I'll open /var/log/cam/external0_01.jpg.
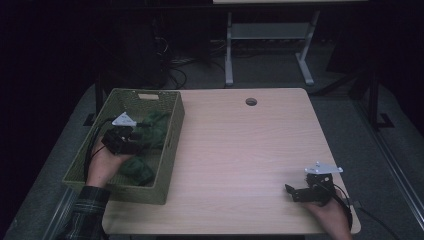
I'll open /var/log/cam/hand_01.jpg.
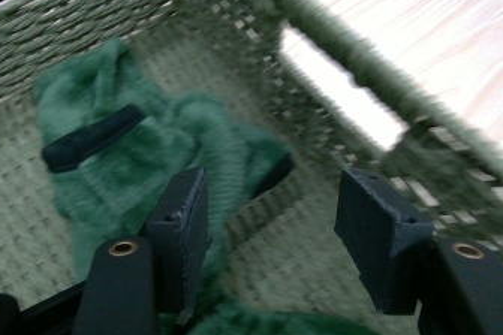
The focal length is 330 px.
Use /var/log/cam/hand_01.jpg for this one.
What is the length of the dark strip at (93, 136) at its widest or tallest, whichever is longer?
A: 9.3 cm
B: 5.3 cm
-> B: 5.3 cm
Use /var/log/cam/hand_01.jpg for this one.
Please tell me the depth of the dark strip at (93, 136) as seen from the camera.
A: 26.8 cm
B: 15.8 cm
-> B: 15.8 cm
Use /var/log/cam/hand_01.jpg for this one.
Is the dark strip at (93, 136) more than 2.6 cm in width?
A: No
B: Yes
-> A: No
